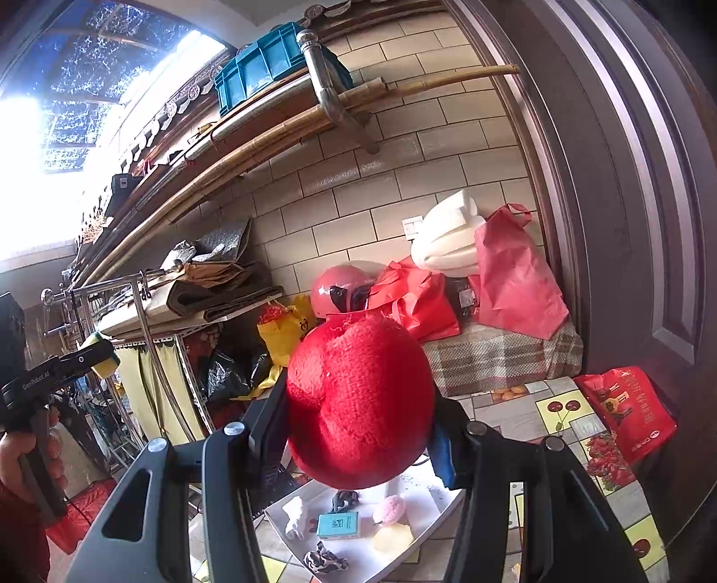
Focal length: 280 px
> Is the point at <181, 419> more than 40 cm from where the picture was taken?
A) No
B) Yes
B)
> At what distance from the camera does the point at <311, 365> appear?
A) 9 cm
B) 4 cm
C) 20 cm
A)
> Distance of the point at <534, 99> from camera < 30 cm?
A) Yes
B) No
B)
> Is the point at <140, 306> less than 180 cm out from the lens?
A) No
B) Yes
B)
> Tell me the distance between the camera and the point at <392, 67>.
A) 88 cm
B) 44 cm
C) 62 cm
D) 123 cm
A)
